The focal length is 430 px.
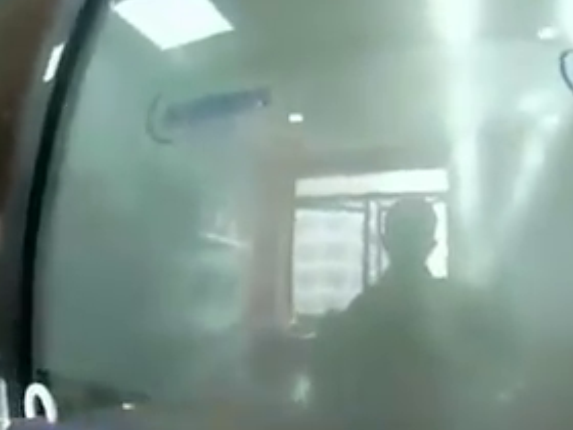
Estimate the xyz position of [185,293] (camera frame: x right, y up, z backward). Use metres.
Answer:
(-0.154, -0.114, -0.632)

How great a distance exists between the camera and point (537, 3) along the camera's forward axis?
0.504 m

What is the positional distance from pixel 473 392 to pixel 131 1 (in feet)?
3.280

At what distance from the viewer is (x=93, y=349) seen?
0.697m

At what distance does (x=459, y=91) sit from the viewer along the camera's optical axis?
52.5cm

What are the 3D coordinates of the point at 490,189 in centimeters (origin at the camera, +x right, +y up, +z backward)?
(24.5, 3.5, -48.4)

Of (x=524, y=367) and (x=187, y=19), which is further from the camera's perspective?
(x=187, y=19)

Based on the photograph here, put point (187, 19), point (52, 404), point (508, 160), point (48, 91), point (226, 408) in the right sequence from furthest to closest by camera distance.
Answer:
point (48, 91)
point (187, 19)
point (52, 404)
point (226, 408)
point (508, 160)

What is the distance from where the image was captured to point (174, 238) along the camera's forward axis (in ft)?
2.160

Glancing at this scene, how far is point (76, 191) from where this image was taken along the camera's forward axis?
30.96 inches

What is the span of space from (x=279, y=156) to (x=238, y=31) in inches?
10.26

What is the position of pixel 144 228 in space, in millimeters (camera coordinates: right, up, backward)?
(-236, -17, -689)

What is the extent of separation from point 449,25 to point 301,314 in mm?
454

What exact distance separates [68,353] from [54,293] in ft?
0.396

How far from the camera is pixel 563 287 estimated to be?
425mm

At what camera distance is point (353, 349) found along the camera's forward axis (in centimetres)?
51.5

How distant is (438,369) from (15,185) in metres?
0.880

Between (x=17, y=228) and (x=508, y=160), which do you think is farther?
(x=17, y=228)

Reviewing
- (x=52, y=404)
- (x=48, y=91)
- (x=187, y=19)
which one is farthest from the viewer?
(x=48, y=91)

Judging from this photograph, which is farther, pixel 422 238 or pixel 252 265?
pixel 252 265

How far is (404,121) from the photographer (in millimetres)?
546

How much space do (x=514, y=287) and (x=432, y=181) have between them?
165 mm

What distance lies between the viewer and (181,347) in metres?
0.619
